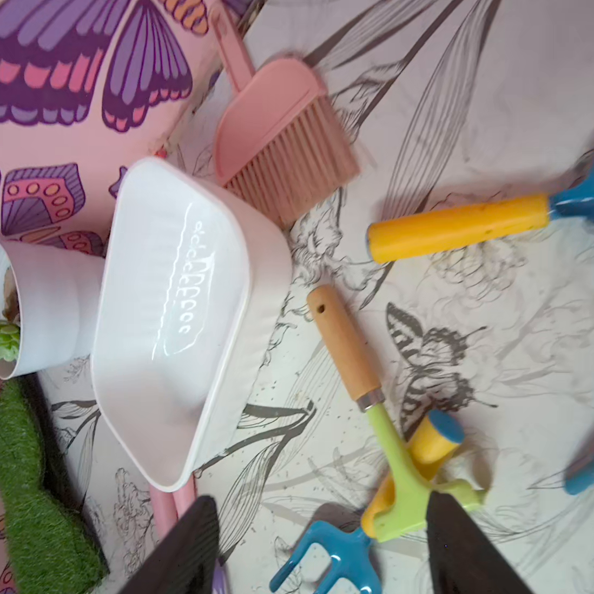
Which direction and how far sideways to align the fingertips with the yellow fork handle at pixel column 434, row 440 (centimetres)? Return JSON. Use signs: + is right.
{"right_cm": 6.7}
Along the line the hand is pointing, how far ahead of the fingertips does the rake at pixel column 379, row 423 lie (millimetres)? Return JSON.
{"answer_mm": 119}
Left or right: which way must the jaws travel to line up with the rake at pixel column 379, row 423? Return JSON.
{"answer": "right"}
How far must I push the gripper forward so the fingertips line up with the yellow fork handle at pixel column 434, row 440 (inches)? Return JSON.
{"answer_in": 4.1}
